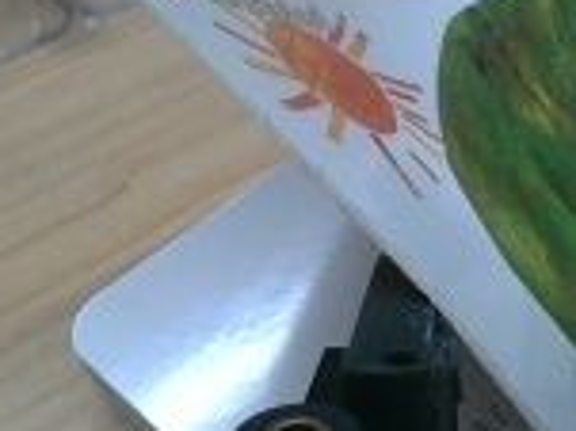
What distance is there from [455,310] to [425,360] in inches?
0.45

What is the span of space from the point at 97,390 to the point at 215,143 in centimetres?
7.2

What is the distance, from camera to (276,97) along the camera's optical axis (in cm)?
9.5

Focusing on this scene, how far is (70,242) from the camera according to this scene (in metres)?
0.196

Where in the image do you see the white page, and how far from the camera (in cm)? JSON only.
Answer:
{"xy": [238, 295], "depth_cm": 16.3}

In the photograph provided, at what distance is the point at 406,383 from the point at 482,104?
8.4 centimetres

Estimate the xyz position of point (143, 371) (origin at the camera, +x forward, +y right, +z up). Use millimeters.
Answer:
(155, -25, -28)

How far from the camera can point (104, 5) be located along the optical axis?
25.6 cm

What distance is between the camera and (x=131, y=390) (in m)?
0.153

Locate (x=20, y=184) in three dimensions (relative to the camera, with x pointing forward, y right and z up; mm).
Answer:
(210, -60, 7)

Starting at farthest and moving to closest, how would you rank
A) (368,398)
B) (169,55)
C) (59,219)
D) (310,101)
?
(169,55)
(59,219)
(310,101)
(368,398)

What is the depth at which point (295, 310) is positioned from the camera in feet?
0.522

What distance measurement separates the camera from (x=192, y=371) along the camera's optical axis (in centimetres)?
15.3

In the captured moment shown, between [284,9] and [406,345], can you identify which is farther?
[284,9]

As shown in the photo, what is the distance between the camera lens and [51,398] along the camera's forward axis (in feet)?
0.551

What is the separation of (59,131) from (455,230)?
0.148 metres

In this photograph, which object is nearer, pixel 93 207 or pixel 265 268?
pixel 265 268

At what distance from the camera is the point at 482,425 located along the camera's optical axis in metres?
0.141
